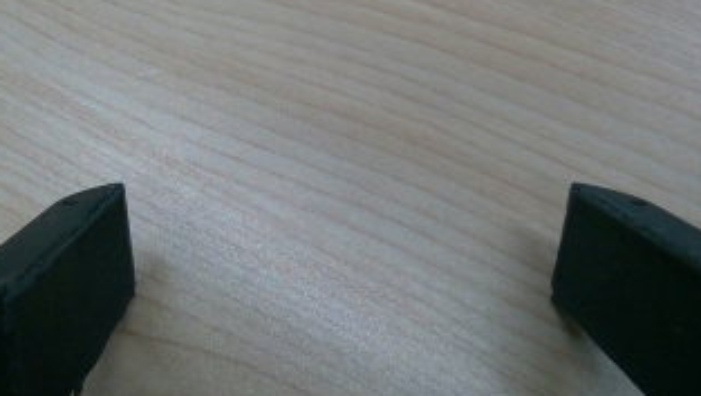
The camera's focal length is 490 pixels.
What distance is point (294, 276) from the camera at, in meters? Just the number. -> 0.103
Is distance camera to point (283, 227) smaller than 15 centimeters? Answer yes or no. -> yes
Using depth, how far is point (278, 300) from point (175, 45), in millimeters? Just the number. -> 74
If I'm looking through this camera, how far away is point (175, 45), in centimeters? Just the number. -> 12.5
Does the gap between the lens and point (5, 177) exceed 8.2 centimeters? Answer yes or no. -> yes
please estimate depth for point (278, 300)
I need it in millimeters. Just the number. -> 101
